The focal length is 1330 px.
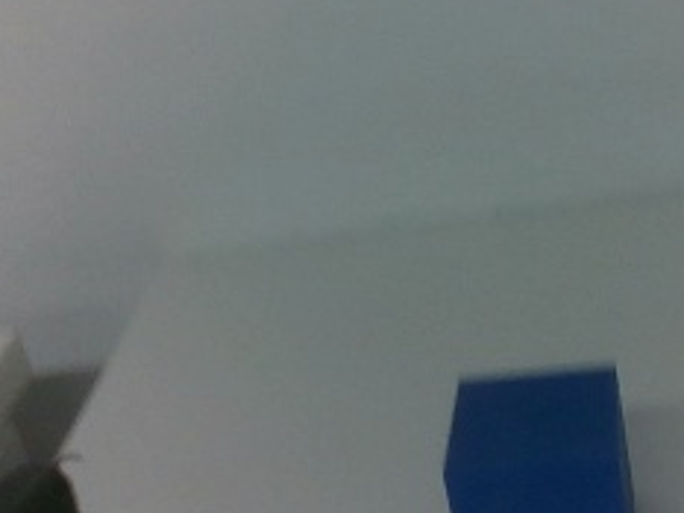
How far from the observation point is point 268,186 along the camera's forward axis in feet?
2.15

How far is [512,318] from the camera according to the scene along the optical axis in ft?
1.82

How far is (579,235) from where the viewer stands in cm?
60.7

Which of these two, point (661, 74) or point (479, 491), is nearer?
point (479, 491)

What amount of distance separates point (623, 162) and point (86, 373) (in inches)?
11.56

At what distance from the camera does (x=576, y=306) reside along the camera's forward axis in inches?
21.69

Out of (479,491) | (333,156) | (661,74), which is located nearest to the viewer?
(479,491)

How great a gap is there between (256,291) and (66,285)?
0.12m

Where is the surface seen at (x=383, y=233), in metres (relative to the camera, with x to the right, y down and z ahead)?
(0.020, -0.012, 0.655)

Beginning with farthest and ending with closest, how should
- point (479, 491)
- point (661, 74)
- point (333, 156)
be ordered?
point (333, 156) → point (661, 74) → point (479, 491)

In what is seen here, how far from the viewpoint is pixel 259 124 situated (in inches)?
25.14

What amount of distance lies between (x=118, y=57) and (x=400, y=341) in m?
0.20

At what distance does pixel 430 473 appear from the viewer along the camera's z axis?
469mm

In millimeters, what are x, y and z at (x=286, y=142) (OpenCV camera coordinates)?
(-27, -55, 642)

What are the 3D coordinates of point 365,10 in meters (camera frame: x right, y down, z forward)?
(0.011, -0.113, 0.605)

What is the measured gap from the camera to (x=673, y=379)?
487mm

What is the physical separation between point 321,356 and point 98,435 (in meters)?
0.09

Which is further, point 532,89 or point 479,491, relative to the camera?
point 532,89

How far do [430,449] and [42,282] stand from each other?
28.8cm

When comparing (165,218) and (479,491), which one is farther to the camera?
(165,218)

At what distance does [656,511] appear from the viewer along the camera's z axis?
423 millimetres

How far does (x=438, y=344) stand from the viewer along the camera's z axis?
0.55 meters

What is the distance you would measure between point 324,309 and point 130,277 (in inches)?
5.37
